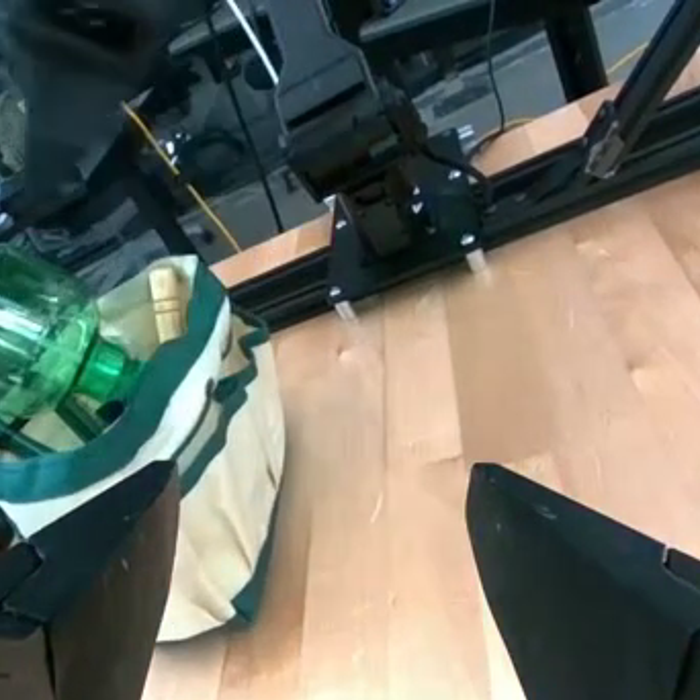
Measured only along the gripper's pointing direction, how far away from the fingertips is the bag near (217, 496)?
roughly 19.8 centimeters

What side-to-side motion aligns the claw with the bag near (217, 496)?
left by 3.2 centimeters

